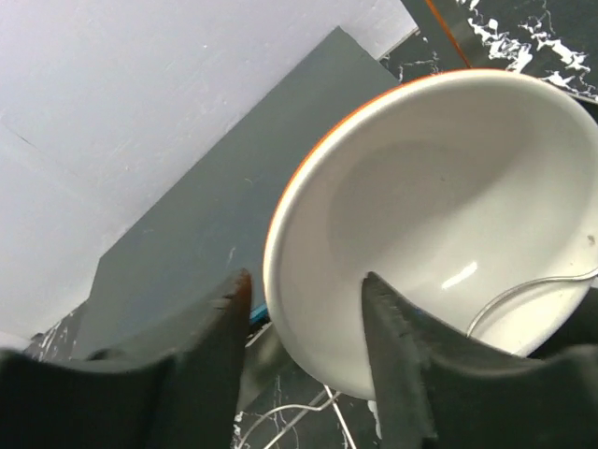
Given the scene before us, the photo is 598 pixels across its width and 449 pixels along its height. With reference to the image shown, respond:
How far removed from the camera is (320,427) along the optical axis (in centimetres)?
24.0

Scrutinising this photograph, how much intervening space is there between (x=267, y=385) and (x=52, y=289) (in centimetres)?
55.3

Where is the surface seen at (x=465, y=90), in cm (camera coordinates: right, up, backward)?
(4.6, 3.6, -10.8)

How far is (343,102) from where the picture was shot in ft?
1.121

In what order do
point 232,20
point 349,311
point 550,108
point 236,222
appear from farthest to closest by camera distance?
point 232,20
point 236,222
point 349,311
point 550,108

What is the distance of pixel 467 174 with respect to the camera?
141 mm

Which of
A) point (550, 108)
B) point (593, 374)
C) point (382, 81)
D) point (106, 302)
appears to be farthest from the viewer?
point (106, 302)

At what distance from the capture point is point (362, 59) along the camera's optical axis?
0.361 m

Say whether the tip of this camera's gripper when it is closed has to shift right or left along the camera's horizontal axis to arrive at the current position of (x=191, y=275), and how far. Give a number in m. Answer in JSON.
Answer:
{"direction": "left", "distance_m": 0.098}

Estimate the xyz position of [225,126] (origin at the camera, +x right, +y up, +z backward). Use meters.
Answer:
(-0.091, 0.121, -0.507)

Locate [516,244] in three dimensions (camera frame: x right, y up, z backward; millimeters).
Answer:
(81, -8, -148)

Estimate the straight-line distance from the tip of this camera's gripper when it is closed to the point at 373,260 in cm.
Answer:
2.6

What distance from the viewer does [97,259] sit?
0.641 metres

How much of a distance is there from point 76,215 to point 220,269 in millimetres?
361

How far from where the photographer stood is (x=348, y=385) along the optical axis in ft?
0.455

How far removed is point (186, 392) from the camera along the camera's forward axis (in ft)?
0.237

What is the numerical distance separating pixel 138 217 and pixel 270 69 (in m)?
0.289

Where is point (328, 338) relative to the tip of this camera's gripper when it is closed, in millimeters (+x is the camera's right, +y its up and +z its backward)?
(8, -20, 12)

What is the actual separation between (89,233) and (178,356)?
0.610 metres

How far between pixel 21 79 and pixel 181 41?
188 mm

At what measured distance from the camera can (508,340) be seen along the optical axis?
150mm

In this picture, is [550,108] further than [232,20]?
No

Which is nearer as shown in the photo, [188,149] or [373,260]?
[373,260]

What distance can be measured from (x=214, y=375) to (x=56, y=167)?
21.43 inches

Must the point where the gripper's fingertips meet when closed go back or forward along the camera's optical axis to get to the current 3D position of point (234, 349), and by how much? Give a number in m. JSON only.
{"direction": "back", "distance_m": 0.035}

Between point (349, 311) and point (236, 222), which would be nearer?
point (349, 311)

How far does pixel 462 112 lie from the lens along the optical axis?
0.119m
